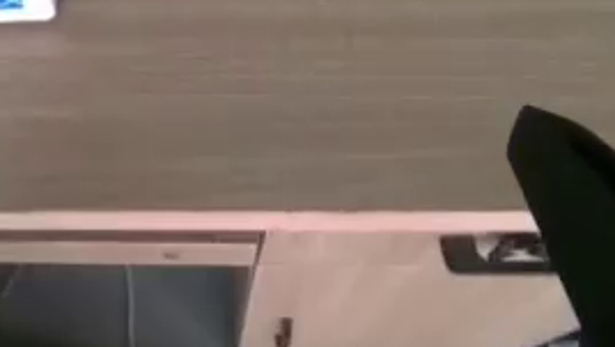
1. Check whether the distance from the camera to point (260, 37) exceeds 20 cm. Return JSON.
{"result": true}
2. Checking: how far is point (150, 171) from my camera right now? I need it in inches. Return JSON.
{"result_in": 15.5}
